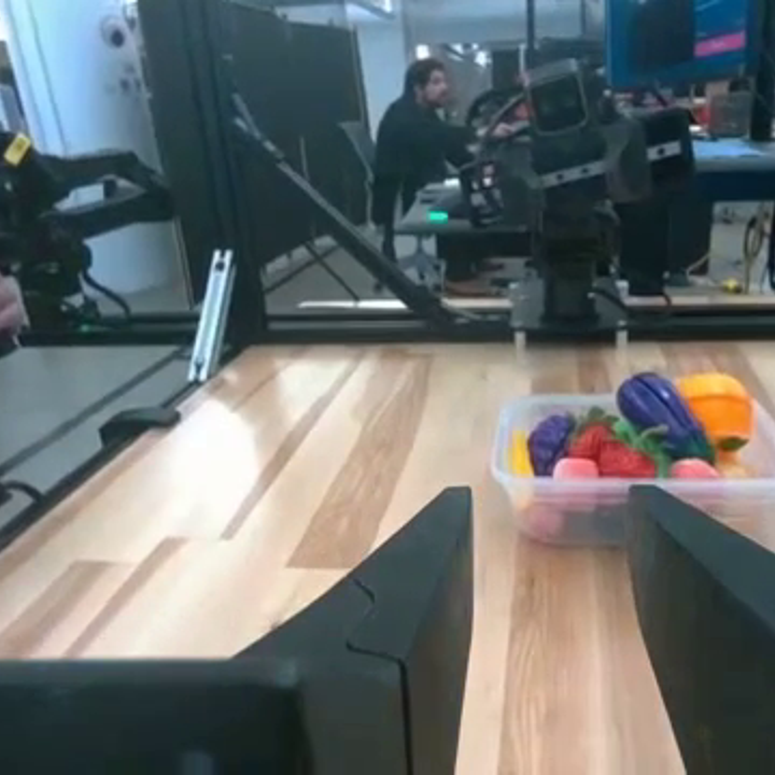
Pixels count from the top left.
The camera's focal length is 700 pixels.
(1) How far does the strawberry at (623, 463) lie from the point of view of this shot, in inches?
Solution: Roughly 15.5 inches from the viewpoint.
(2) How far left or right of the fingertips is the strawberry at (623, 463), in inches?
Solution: 2.6 inches right to line up with the strawberry at (623, 463).
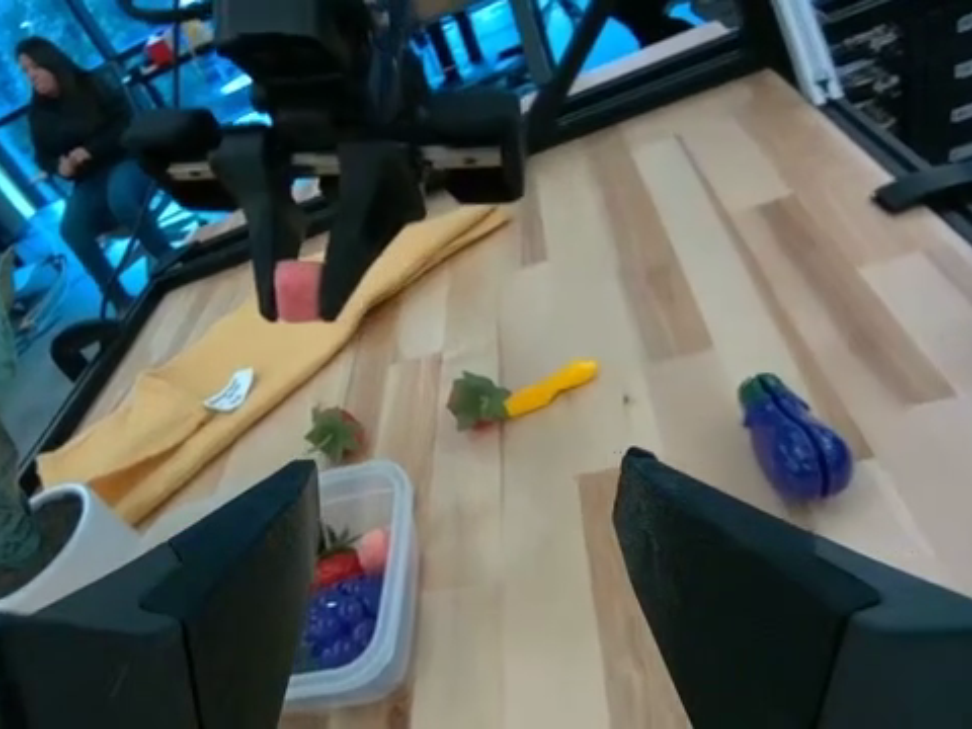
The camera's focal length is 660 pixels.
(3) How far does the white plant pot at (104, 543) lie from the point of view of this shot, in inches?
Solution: Roughly 15.6 inches from the viewpoint.
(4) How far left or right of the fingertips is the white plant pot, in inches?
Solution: 7.5 inches left to line up with the white plant pot.
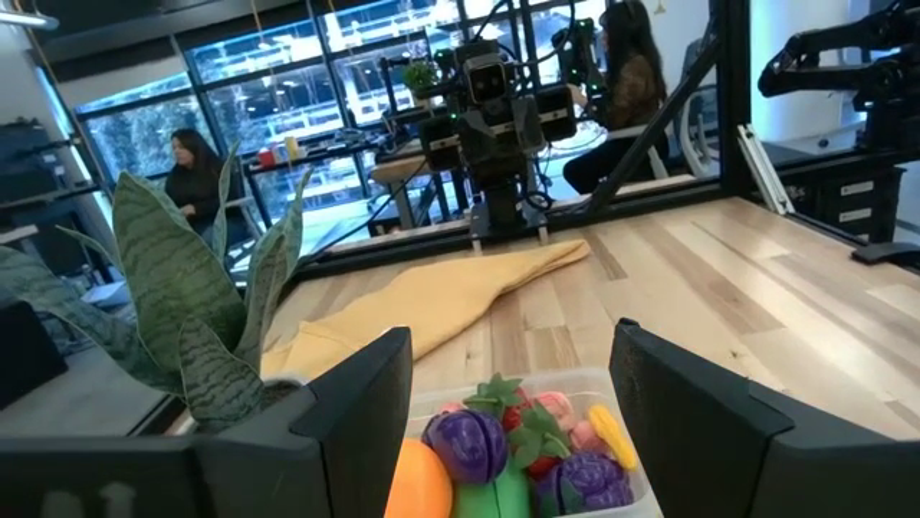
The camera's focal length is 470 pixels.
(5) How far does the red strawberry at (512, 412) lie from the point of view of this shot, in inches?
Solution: Roughly 11.1 inches from the viewpoint.
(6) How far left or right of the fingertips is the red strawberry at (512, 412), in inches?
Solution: 0.7 inches right to line up with the red strawberry at (512, 412).
